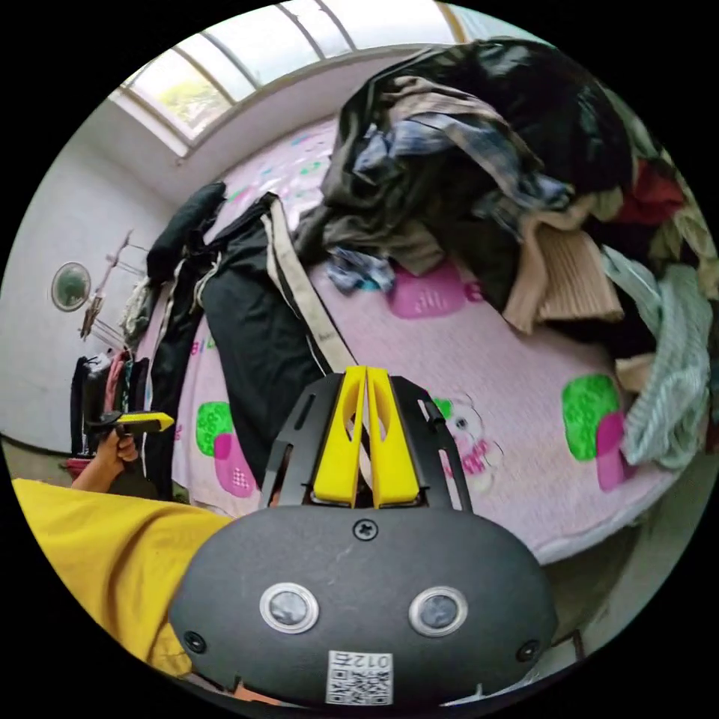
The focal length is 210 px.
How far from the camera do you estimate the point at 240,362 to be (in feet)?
1.47

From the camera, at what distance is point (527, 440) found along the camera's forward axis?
0.26m

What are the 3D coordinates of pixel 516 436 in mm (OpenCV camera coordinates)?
(247, 111, 267)

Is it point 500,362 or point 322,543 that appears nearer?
point 322,543

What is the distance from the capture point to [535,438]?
0.25 meters

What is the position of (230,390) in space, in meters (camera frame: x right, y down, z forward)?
(-0.306, 0.057, 0.436)

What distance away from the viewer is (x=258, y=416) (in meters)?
0.39

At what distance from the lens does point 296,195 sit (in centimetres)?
60.5

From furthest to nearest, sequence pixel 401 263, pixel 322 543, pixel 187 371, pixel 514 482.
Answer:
1. pixel 187 371
2. pixel 401 263
3. pixel 514 482
4. pixel 322 543

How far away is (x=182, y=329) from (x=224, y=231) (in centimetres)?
39.2

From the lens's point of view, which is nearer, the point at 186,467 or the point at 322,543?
the point at 322,543

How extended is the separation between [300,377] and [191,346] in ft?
1.64

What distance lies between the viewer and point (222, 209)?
853 mm

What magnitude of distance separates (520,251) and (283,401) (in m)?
0.47

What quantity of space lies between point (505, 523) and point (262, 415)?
0.49 meters

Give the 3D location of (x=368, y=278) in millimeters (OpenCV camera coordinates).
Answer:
(16, -175, 397)

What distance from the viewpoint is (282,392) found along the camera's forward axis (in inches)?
15.38

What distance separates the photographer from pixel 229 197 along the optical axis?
34.77 inches

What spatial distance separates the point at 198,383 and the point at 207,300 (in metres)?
0.26

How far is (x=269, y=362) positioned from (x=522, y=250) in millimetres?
494

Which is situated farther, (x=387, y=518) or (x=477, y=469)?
(x=477, y=469)

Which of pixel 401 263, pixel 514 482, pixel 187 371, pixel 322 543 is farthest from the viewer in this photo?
pixel 187 371

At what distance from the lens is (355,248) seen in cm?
37.8
